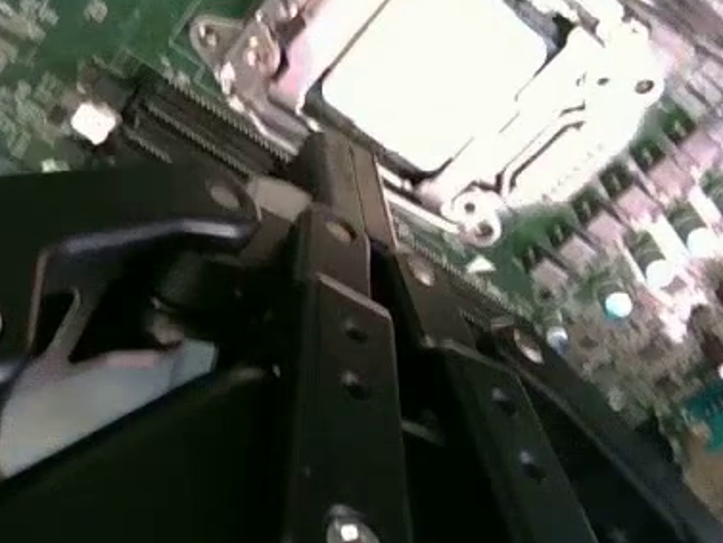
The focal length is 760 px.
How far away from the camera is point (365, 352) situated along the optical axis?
9.1cm

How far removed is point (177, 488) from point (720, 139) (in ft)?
0.61

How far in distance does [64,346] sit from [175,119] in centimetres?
11.0

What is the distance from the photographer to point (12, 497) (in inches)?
2.34

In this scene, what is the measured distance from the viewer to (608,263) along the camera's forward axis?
0.23 m

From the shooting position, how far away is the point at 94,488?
2.53 inches

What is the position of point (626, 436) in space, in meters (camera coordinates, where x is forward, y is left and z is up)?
(0.112, -0.037, -0.023)

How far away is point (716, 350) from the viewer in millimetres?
246

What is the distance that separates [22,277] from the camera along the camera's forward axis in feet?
0.25

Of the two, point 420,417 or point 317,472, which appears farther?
point 420,417

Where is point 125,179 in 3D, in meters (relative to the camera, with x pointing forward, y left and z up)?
(0.102, 0.033, 0.013)

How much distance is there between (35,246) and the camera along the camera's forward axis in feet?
0.27

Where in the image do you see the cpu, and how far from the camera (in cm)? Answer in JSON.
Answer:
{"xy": [442, 60], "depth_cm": 18.1}

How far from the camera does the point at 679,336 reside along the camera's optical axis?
0.820 feet

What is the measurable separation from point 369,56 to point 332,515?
0.441 ft

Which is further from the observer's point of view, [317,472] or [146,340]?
[146,340]

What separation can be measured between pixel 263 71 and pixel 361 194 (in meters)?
0.06

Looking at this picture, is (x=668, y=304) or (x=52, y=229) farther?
(x=668, y=304)
